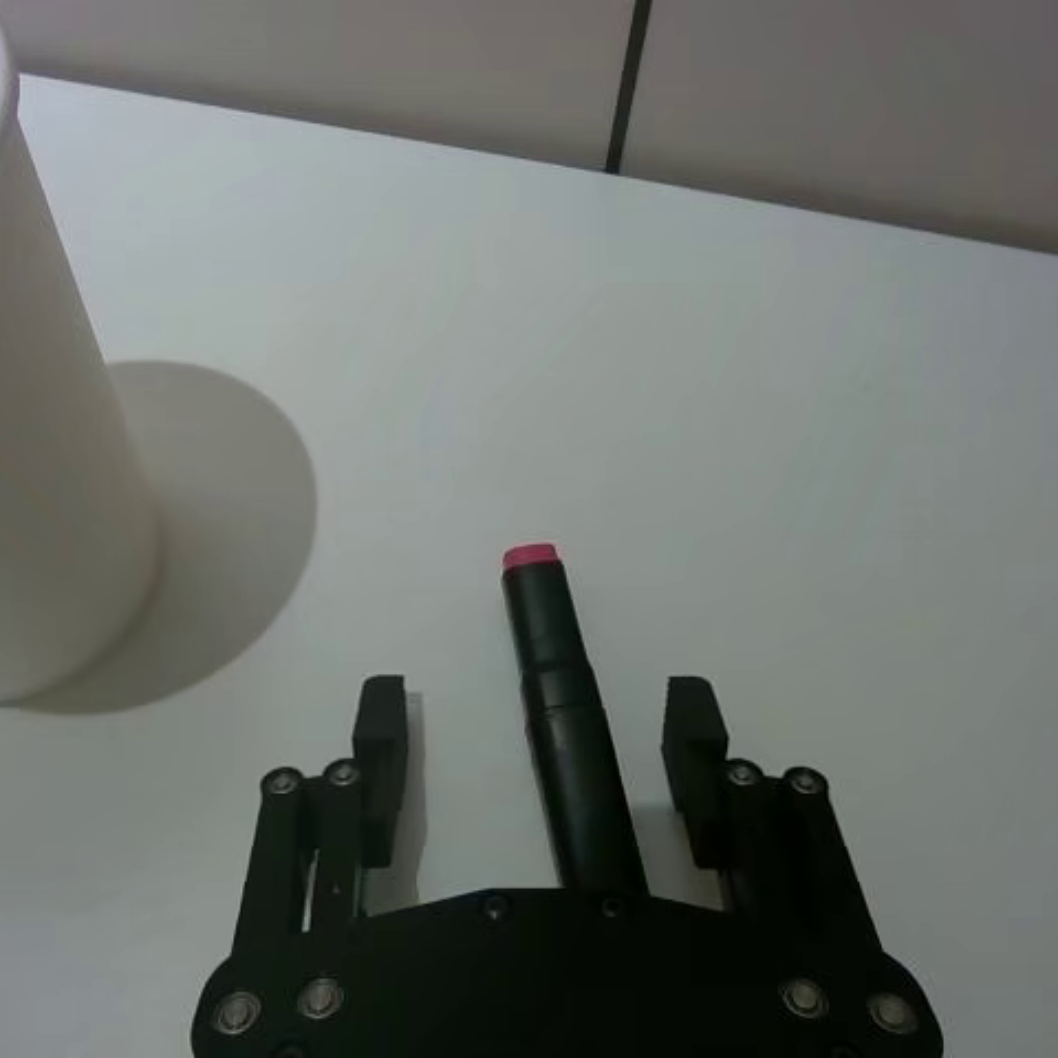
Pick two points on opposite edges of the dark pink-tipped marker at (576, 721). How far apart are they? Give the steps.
Actual span ~ 1.6 cm
Opposite edges: (527, 734), (604, 715)
Span in the image = sqrt((604 - 527)**2 + (734 - 715)**2) = 79 px
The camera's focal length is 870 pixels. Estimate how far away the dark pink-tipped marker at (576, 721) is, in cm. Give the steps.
Depth = focal length * actual span / span in the image = 870 * 1.6 / 79 = 17.6 cm
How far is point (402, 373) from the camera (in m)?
0.229
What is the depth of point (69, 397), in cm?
13.3
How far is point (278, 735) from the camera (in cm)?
18.1
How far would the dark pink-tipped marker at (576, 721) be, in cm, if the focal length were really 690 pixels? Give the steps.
Depth = focal length * actual span / span in the image = 690 * 1.6 / 79 = 14.0 cm
